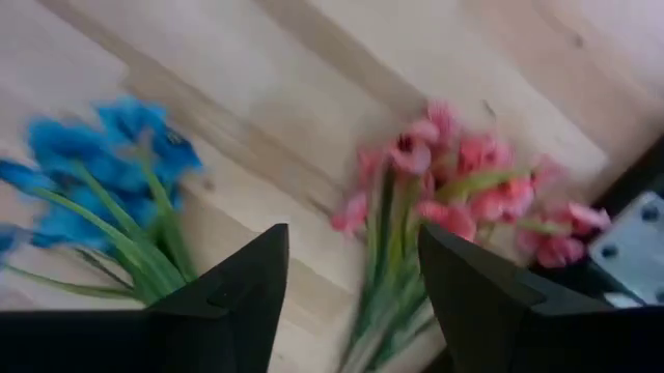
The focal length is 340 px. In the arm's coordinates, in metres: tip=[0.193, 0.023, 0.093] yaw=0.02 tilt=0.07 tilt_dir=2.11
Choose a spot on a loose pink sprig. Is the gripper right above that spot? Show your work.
Loose pink sprig: at (455, 187)
Going straight down, the gripper lands at: (353, 162)
Error right in the picture ≈ 0.051 m
Error up in the picture ≈ -0.002 m
Picture right, in the arm's axes = (cos(yaw), sin(yaw)) = (cos(0.02), sin(0.02)) = (1.000, 0.020)
Picture up, in the arm's axes = (-sin(yaw), cos(yaw)) = (-0.020, 1.000)
Move = error right × picture right + error up × picture up = 0.051 × (1.000, 0.020) + (-0.002) × (-0.020, 1.000) = (0.051, -0.001) m
Goal = tip + move = (0.193, 0.023) + (0.051, -0.001) = (0.244, 0.022) m
Distance to move = √(0.051² + (-0.001)²) = 0.051 m
Lined up (within 0.02 m)? 0.051 ≥ 0.02, so no
